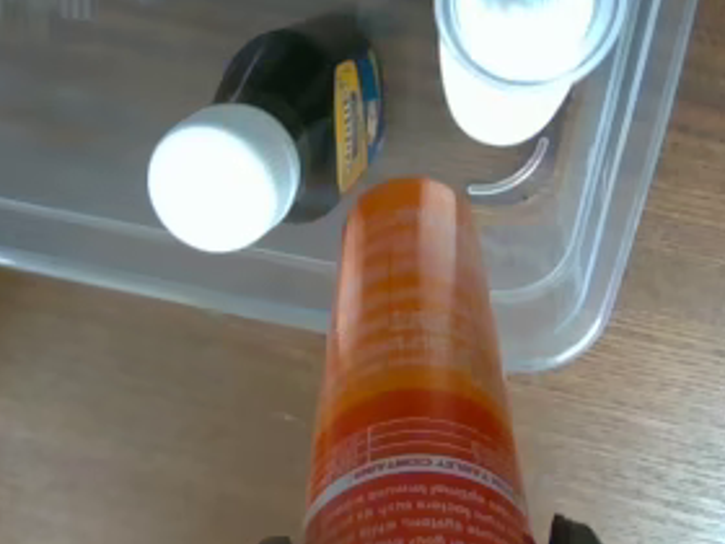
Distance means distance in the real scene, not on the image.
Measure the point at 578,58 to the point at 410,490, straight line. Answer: 101 millimeters.
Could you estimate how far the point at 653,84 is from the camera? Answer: 174 millimeters.
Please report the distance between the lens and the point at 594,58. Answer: 158 millimeters.
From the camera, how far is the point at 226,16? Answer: 287 millimeters.
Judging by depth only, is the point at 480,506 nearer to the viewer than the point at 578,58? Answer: Yes.
